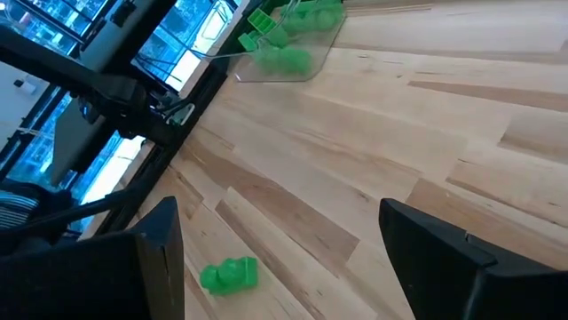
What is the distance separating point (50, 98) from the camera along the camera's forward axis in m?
2.45

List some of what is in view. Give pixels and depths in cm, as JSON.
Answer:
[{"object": "loose green block", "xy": [229, 275], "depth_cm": 32.3}]

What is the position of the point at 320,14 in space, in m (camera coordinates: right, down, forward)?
(0.047, -0.223, 0.439)

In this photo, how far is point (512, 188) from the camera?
9.04 inches

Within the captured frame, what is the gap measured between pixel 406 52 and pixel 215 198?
13.48 inches

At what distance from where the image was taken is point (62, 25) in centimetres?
232.1

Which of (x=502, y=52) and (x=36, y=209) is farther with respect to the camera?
(x=36, y=209)

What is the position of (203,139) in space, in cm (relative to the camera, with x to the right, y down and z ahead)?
(-16.8, -4.2, 56.3)

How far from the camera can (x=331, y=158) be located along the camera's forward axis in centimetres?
35.4

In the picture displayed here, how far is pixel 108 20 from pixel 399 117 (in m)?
1.09

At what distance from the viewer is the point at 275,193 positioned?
384mm

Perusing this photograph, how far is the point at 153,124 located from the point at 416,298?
0.59m

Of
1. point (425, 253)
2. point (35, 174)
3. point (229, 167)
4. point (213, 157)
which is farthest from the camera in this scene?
point (35, 174)

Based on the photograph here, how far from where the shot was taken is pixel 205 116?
1.984ft

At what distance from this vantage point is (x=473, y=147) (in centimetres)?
26.1

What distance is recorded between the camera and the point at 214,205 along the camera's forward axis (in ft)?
1.48

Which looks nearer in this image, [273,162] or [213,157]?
[273,162]

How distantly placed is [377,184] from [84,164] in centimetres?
94.1
